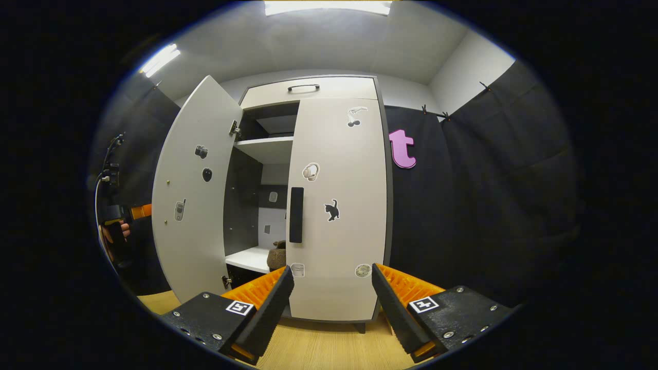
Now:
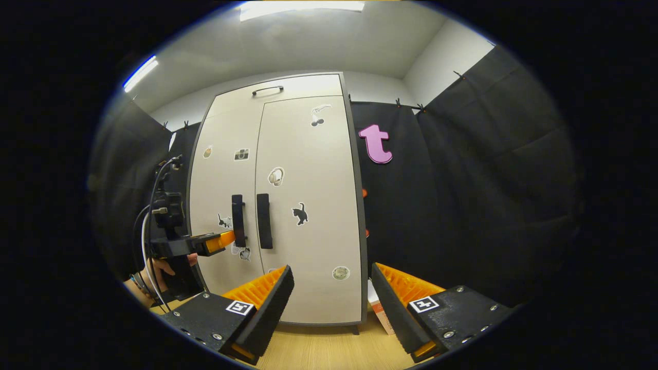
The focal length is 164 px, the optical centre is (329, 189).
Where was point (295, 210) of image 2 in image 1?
[327, 206]
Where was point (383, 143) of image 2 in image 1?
[408, 148]
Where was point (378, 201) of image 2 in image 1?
[400, 204]
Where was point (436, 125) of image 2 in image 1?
[460, 135]
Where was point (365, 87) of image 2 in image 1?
[392, 91]
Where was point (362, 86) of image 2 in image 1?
[389, 89]
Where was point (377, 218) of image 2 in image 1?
[396, 222]
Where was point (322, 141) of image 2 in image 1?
[357, 141]
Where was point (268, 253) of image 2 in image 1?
[295, 247]
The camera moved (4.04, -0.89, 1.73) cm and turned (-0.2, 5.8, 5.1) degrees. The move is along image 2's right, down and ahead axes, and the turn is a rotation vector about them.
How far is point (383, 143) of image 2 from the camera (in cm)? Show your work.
Match in image 1: (408, 148)
Lens distortion: too large to triangulate
Estimated depth ≈ 96.8 cm
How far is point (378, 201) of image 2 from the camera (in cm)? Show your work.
Match in image 1: (400, 204)
Lens distortion: small
Without the rotation = (400, 204) rotated by (0.2, -5.8, -5.1) degrees = (382, 197)
Parallax in x = 382 - 378 = 4 px, too small to triangulate
Estimated depth ≈ 89.3 cm
